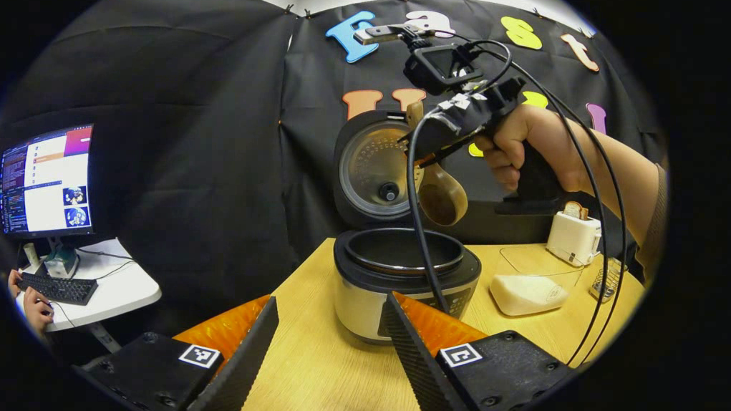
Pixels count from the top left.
### Kindly provide the distance between the surface at [328, 107] and the rice cooker at [405, 280]. Answer in centimetres.
75.6

### Which of the surface at [349, 44] and the wooden bench at [316, 372] is at the front, depth-wise?
wooden bench at [316, 372]

### The rice cooker at [405, 280] or the surface at [328, 107], farther from camera?
surface at [328, 107]

### Can you tell how much farther the camera is from the surface at [310, 102] than from the surface at [407, 214] (centimetres)?
33.6

### how far away is the surface at [282, 118] from the camera in this shot
Answer in centimetres.
79.0

### At what distance from the camera does the surface at [293, 89] appear (centimetres)?
78.3

### Checking: how far is the surface at [255, 51] from my camera right now (centimetres)?
65.2

